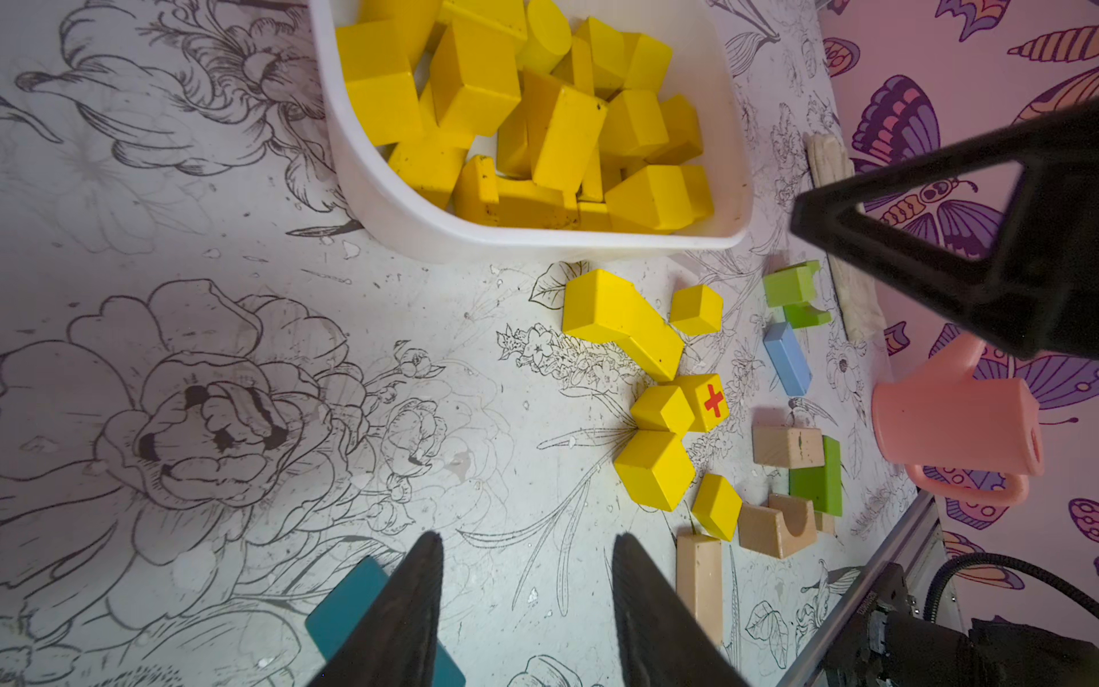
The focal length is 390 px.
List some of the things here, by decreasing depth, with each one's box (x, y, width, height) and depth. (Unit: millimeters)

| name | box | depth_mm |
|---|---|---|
| pink watering can | [872, 333, 172, 174] | 437 |
| blue wooden block | [764, 322, 48, 74] | 349 |
| green wooden block | [789, 436, 54, 81] | 329 |
| natural wooden block | [753, 425, 72, 44] | 303 |
| yellow wooden block | [669, 285, 55, 51] | 270 |
| yellow wooden block | [691, 473, 52, 68] | 265 |
| yellow wooden block | [672, 374, 57, 58] | 249 |
| yellow wooden block | [647, 95, 56, 70] | 245 |
| natural wooden block | [676, 534, 48, 111] | 245 |
| yellow wooden block | [622, 33, 51, 61] | 244 |
| yellow wooden block | [576, 18, 51, 82] | 235 |
| yellow wooden block | [630, 385, 64, 50] | 235 |
| yellow wooden block | [614, 430, 81, 81] | 214 |
| yellow wooden block | [516, 0, 56, 73] | 209 |
| yellow wooden block | [604, 165, 90, 67] | 193 |
| yellow wooden block | [523, 69, 84, 126] | 178 |
| yellow wooden block | [430, 17, 90, 119] | 160 |
| yellow wooden block | [336, 21, 87, 125] | 145 |
| blue wooden block | [305, 558, 160, 129] | 143 |

